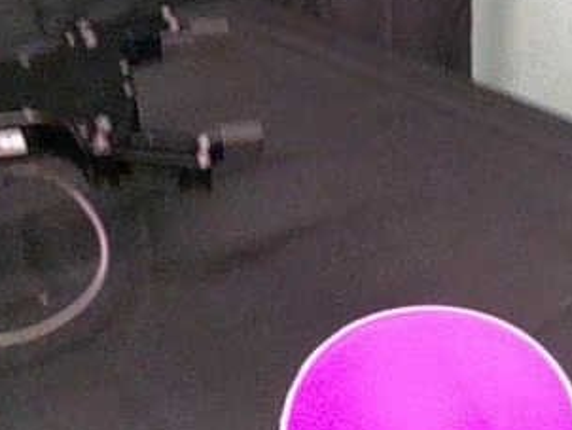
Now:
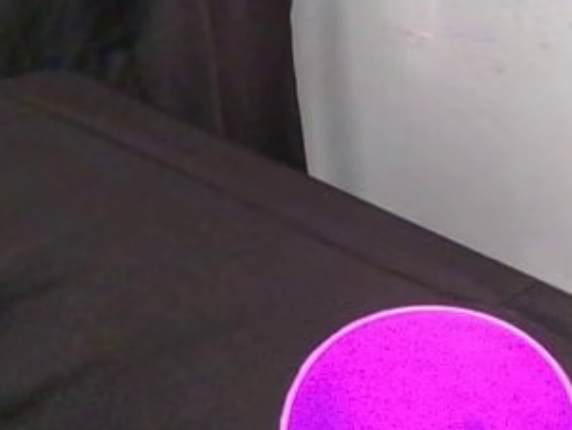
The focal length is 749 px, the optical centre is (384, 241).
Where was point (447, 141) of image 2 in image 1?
out of view
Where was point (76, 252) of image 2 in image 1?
[292, 140]
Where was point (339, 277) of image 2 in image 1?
[542, 175]
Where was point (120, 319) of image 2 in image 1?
[340, 192]
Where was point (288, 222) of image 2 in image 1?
[487, 129]
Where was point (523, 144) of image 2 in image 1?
out of view
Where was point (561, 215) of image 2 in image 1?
out of view
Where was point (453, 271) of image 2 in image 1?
out of view
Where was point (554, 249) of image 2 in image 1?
out of view
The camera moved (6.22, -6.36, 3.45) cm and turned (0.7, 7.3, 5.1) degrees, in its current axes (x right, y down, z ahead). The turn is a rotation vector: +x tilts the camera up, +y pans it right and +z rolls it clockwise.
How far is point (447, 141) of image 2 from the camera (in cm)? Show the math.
Same point in image 1: out of view, so can't triangulate
Depth: about 81.7 cm
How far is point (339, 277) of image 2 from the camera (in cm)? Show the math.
Same point in image 1: (542, 175)
Lens distortion: small
Without the rotation = (542, 175) rotated by (-0.7, -7.3, -5.1) degrees = (439, 176)
Shift in y = 176 - 277 = -101 px
Pixels from centre = 176 - 241 = -65 px
Depth = (focal length * move down - pixels from centre * move ahead) / shift = (749 * (-6.36) - (-65) * 3.45) / (-101) = (-4763.64 - (-224.25)) / (-101) = -4539.39 / (-101) = 44.9 cm
